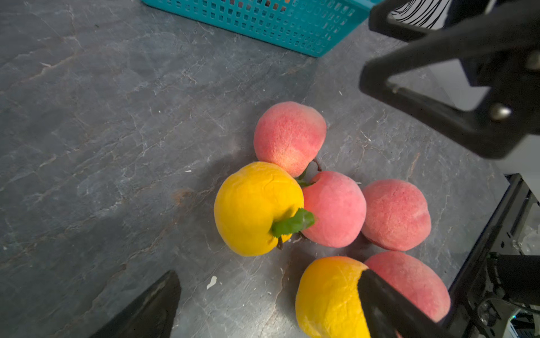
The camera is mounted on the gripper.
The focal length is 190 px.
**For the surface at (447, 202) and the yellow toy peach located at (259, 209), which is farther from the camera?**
Probably the surface at (447, 202).

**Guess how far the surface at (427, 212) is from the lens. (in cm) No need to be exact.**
It's 21 cm away.

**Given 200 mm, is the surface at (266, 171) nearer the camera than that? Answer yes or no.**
Yes.

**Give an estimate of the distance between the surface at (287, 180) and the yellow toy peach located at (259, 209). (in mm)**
That's roughly 33 mm.

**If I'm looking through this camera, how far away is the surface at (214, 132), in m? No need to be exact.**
0.23 m from the camera.

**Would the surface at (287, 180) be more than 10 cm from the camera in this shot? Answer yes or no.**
Yes.

